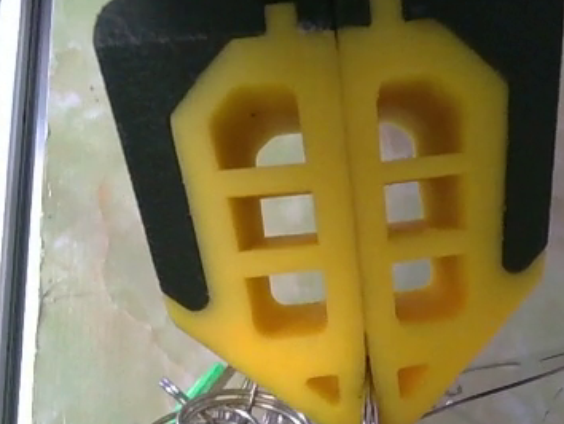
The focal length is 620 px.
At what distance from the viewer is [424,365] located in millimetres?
86

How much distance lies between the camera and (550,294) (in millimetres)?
286

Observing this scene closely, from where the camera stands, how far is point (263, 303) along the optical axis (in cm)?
8.6

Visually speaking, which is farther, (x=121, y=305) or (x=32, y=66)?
(x=32, y=66)

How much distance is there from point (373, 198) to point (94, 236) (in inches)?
8.63

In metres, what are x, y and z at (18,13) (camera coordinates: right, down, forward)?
(-0.122, -0.092, 0.308)

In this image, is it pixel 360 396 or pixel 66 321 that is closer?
pixel 360 396

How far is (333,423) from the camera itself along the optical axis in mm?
89

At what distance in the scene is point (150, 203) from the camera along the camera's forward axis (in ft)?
0.26

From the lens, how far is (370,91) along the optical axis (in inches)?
2.81

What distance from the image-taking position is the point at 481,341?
0.277ft

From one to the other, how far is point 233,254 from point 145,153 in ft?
0.05

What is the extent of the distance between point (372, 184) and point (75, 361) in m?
0.22

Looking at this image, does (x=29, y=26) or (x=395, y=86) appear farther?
(x=29, y=26)

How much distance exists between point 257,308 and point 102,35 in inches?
1.51

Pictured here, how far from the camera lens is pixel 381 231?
0.255ft

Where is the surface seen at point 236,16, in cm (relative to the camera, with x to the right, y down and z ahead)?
(-0.5, -2.1, 7.0)
